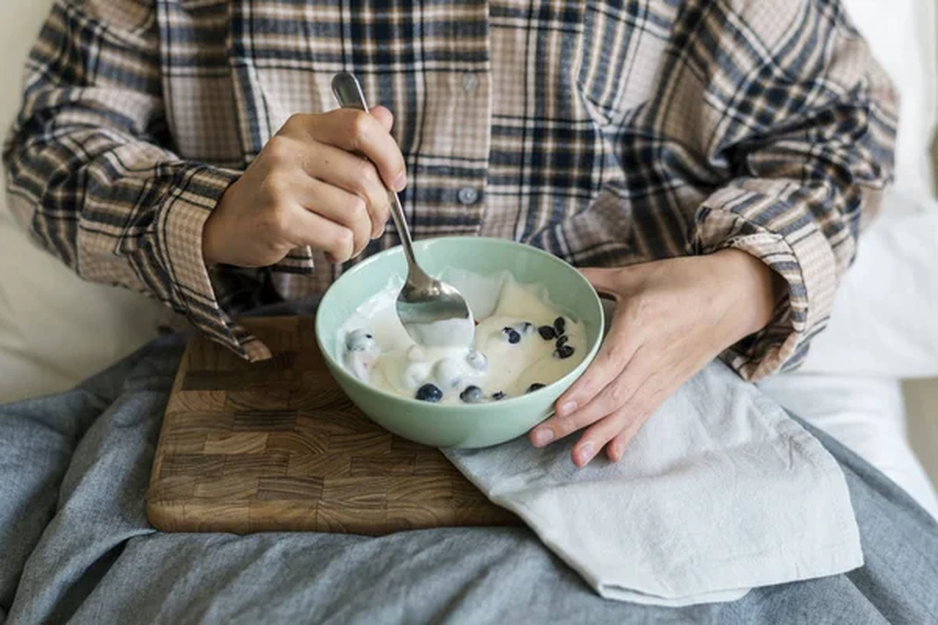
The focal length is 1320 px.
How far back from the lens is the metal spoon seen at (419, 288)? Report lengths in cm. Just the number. 72.2
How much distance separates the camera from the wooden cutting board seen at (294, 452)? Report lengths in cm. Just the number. 72.6
